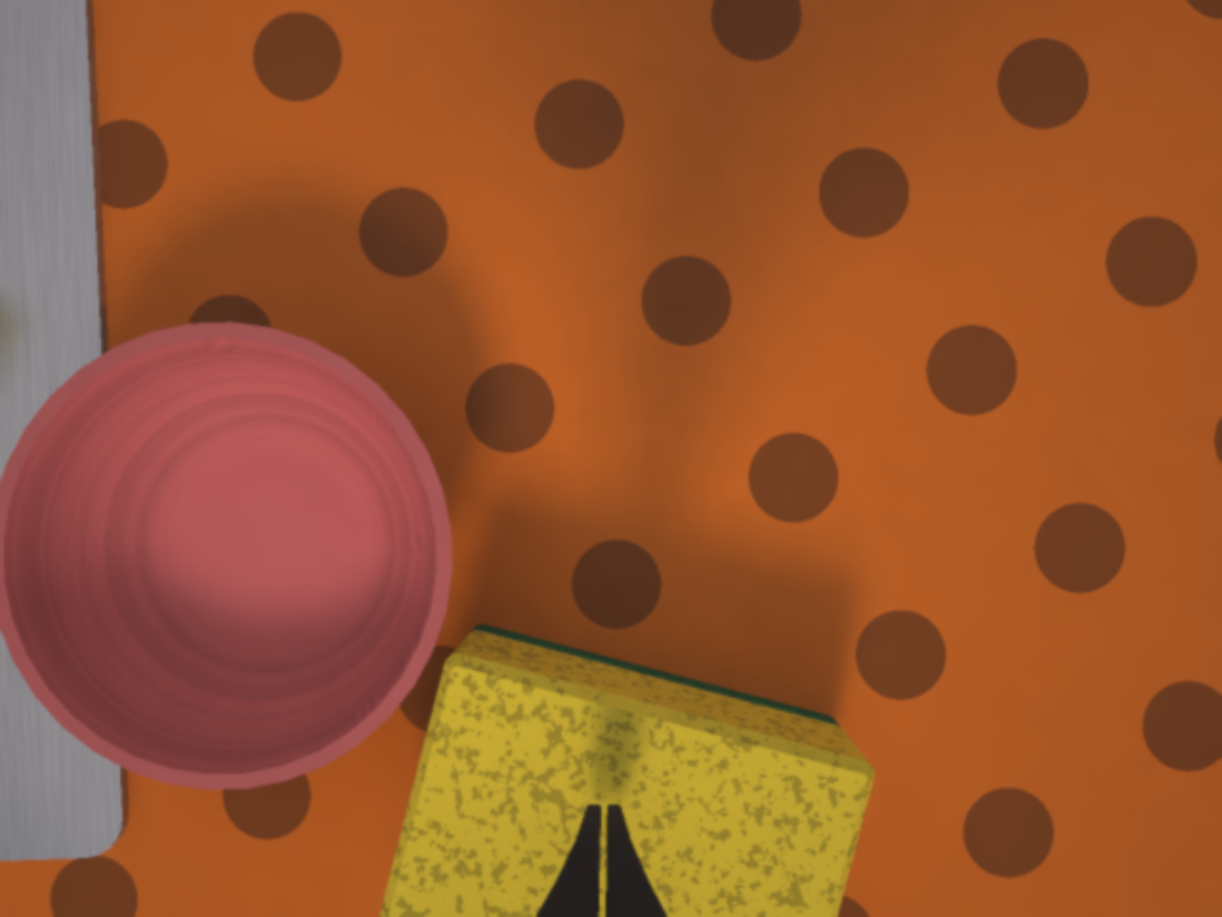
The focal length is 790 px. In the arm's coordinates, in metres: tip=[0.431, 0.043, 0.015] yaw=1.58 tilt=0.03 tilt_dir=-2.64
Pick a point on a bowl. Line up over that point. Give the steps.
Bowl: pixel (222, 556)
Going straight down, the gripper lands at: (604, 808)
Gap right in the picture ≈ -0.087 m
Gap up in the picture ≈ 0.043 m
Picture right, in the arm's axes = (cos(yaw), sin(yaw)) = (cos(1.58), sin(1.58)) = (-0.009, 1.000)
Picture up, in the arm's axes = (-sin(yaw), cos(yaw)) = (-1.000, -0.009)
Move = gap right * picture right + gap up * picture up = -0.087 * (-0.009, 1.000) + 0.043 * (-1.000, -0.009) = (-0.042, -0.087) m
Target = tip + move = (0.431, 0.043) + (-0.042, -0.087) = (0.389, -0.044) m
Length of the move = sqrt((-0.042)^2 + (-0.087)^2) = 0.097 m
Lined up to begin with (within 0.02 m)? 0.097 >= 0.02, so no
